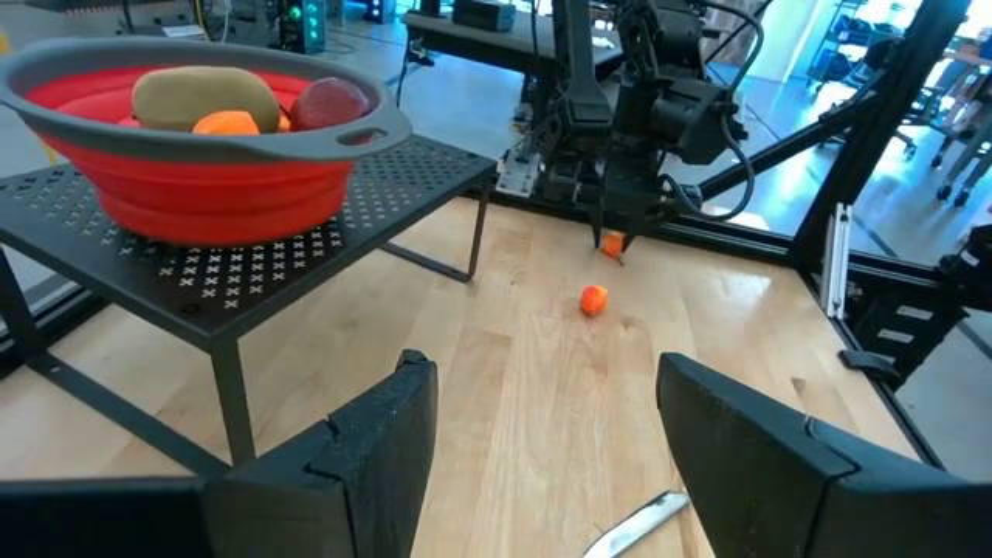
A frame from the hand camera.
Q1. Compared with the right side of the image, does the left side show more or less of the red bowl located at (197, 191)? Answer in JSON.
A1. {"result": "more"}

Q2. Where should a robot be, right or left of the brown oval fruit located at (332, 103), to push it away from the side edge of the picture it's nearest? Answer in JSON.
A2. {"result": "left"}

